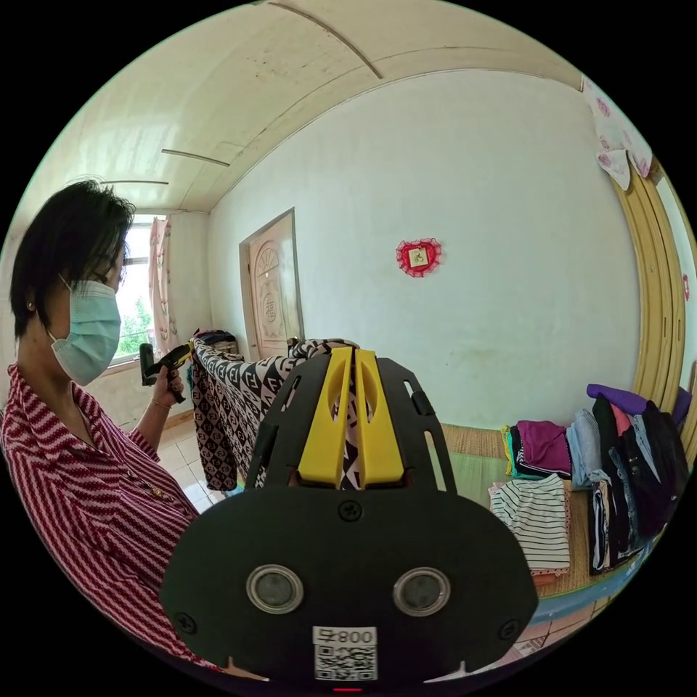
How far away from the viewer does the spot at (229, 265) sit? approximately 2.26 metres
What's the camera's distance to the spot at (417, 191)? approximately 1.04 metres
Which object lies further away from the lens, the spot at (479, 454) or the spot at (429, 364)? the spot at (429, 364)
how far away is the spot at (479, 454) from the spot at (417, 191) approximately 1.69 metres
What distance is the spot at (205, 274) from the camera at? approximately 2.59 metres
Given 3 metres, is the spot at (394, 317) nearer the camera than that? (Y/N) Y
The spot at (518, 324) is how far from the camera? approximately 0.95 metres
